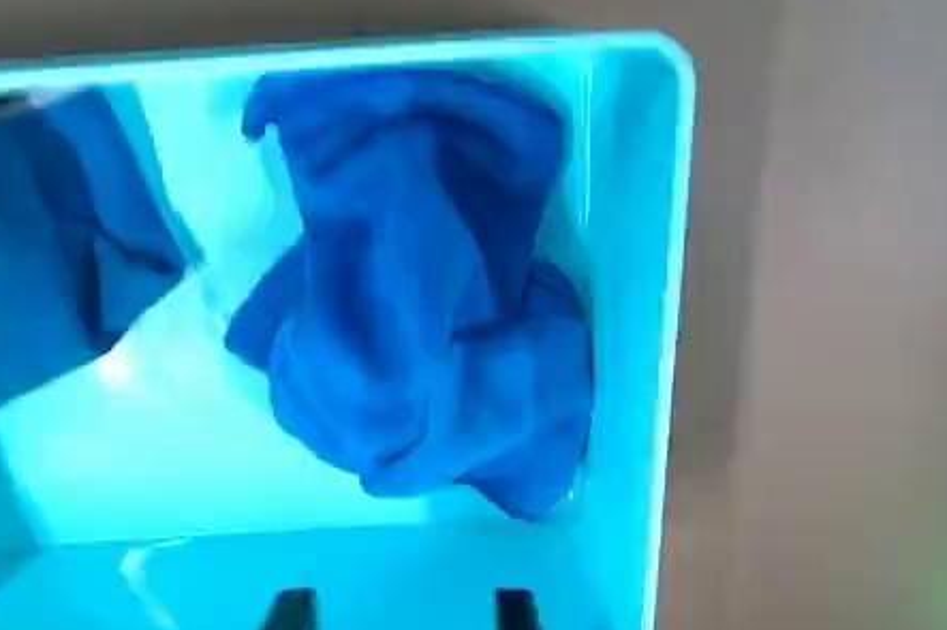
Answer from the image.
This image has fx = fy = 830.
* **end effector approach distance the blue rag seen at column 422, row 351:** 5.4 inches
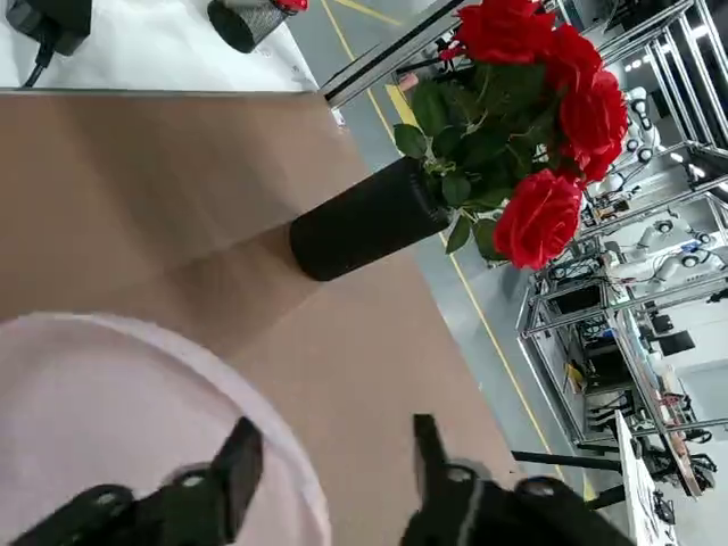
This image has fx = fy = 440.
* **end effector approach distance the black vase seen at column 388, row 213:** 13.7 inches
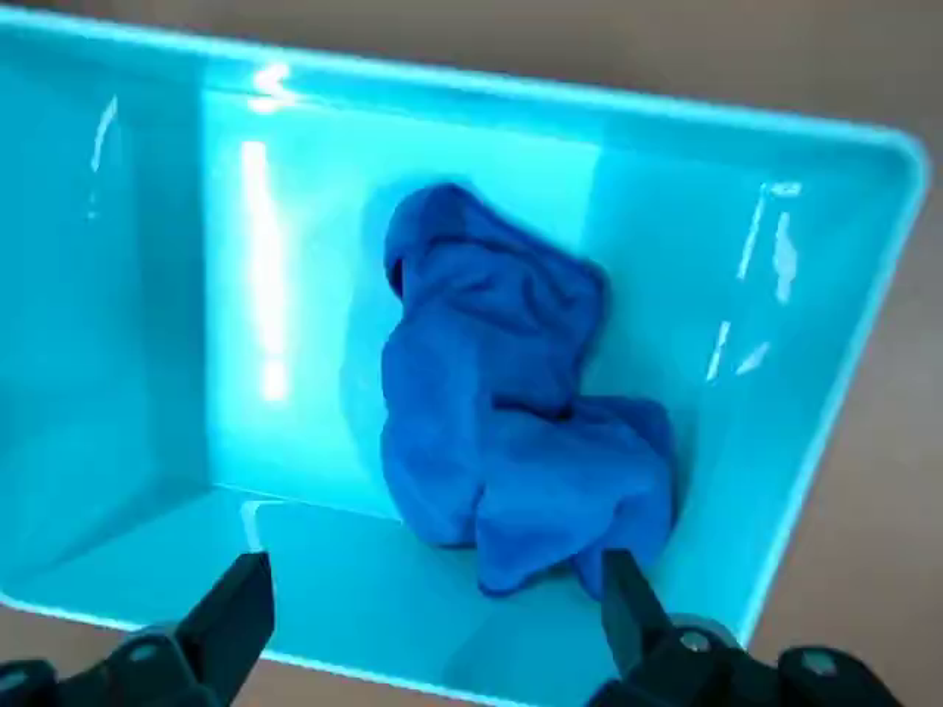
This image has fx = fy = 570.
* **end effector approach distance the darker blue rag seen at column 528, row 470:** 3.3 inches
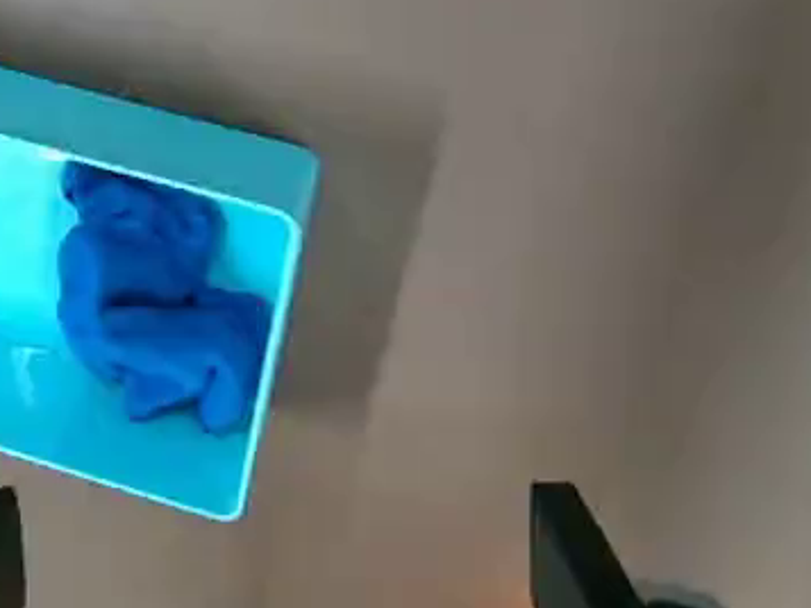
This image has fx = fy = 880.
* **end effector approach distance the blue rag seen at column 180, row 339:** 15.9 inches
